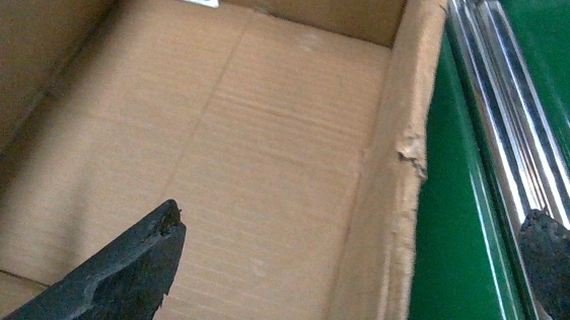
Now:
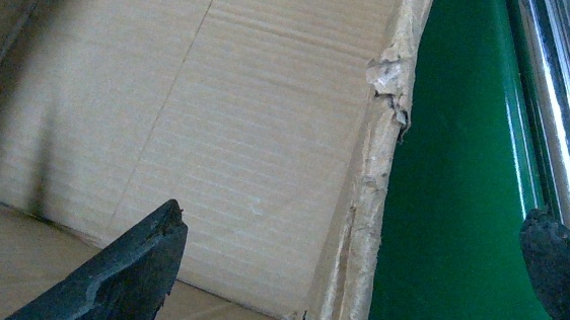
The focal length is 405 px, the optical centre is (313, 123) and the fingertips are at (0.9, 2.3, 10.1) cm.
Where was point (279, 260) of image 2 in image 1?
[280, 318]
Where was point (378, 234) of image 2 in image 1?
[413, 249]
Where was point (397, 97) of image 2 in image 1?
[418, 160]
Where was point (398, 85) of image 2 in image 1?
[418, 152]
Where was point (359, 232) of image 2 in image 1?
[400, 248]
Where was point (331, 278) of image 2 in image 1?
[381, 282]
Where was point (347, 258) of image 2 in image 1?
[392, 267]
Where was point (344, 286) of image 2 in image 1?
[392, 286]
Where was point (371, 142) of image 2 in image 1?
[402, 188]
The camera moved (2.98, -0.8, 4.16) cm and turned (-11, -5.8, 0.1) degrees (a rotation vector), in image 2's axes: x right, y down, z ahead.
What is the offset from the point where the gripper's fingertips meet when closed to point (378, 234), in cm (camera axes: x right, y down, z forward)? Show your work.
Match in image 1: (413, 249)
Lens distortion: small
Corrected for the turn = (413, 249) rotated by (11, 5.8, -0.1) degrees = (453, 170)
Shift in x = 453 − 378 = 75 px
Pixels from centre = 453 − 313 = 140 px
Depth = (focal length × move right − pixels from centre × move ahead) / shift = (405 × 2.98 − 140 × 4.16) / 75 = (1206.9 − 582.4) / 75 = 624.5 / 75 = 8.3 cm
Right of the camera = (x − centre x) × depth / focal length = (378 − 313) × 8.3 / 405 = 1.3 cm
Down from the camera = (y − centre y) × depth / focal length = (234 − 123) × 8.3 / 405 = 2.3 cm
Offset = (right, down, depth) − fingertips = (1.3, 2.3, 8.3) − (0.9, 2.3, 10.1) = (0.4, 0.0, -1.8) cm
Between the fingers? yes
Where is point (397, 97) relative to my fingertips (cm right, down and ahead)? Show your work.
Match in image 1: (418, 160)
Lens distortion: small
Corrected for the turn = (418, 160) rotated by (11, 5.8, -0.1) degrees = (463, 82)
Shift in x = 463 − 397 = 66 px
Pixels from centre = 463 − 313 = 150 px
Depth = (focal length × move right − pixels from centre × move ahead) / shift = (405 × 2.98 − 150 × 4.16) / 66 = (1206.9 − 624) / 66 = 582.9 / 66 = 8.8 cm
Right of the camera = (x − centre x) × depth / focal length = (397 − 313) × 8.8 / 405 = 1.8 cm
Down from the camera = (y − centre y) × depth / focal length = (97 − 123) × 8.8 / 405 = -0.6 cm
Offset = (right, down, depth) − fingertips = (1.8, -0.6, 8.8) − (0.9, 2.3, 10.1) = (0.9, -2.9, -1.3) cm
Between the fingers? no
